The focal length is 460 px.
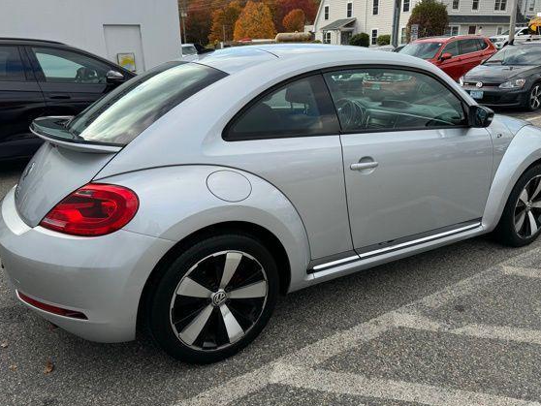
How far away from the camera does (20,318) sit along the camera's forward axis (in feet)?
9.18

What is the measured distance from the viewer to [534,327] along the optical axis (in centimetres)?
265

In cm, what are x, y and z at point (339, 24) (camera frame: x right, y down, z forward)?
(742, -1909, 4931)

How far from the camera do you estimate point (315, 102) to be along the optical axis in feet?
8.42

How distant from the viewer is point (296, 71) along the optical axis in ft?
8.23

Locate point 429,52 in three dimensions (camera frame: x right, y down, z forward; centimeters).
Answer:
(453, -427, 1306)

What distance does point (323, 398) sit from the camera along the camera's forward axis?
2143 mm

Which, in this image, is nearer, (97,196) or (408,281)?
(97,196)

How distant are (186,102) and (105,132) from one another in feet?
1.56

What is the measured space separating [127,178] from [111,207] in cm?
16

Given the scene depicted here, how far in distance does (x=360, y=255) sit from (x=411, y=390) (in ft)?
2.71

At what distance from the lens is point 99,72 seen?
6.15 m

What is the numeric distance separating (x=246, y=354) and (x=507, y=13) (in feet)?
171

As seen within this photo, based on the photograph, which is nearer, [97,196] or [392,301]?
[97,196]

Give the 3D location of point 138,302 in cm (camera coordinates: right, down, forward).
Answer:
(-59, 45, 208)

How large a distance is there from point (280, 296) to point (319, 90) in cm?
129

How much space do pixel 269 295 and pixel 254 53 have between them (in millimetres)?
1418

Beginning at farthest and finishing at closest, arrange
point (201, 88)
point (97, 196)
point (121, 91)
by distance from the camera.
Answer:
1. point (121, 91)
2. point (201, 88)
3. point (97, 196)

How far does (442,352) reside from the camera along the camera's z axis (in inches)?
96.4

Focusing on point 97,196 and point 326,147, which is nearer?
point 97,196

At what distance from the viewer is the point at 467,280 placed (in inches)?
125

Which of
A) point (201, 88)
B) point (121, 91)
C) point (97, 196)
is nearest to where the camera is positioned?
point (97, 196)

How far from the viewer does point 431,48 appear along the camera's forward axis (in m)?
13.1
